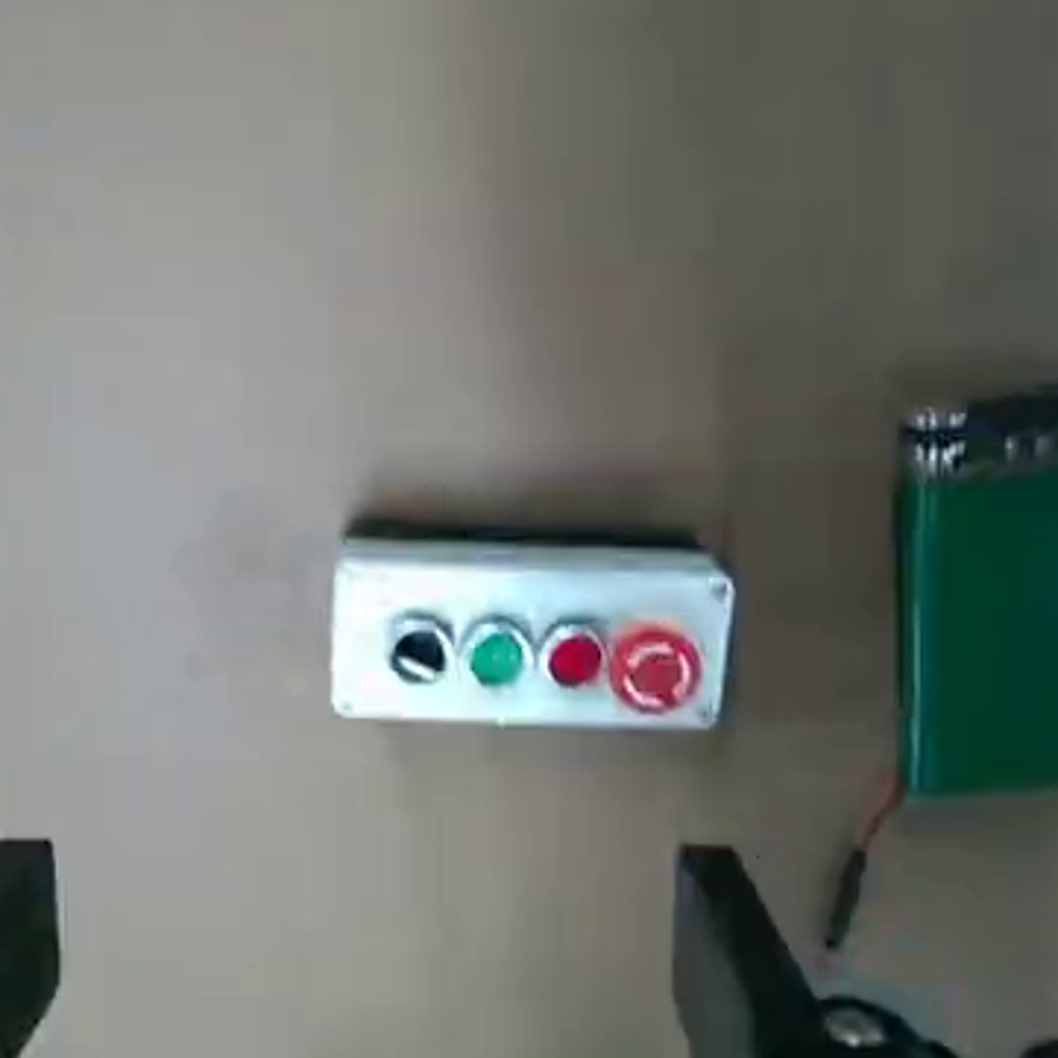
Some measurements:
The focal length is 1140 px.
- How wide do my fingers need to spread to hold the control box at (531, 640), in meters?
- around 0.079 meters
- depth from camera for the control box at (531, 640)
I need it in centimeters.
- around 48.7 centimeters
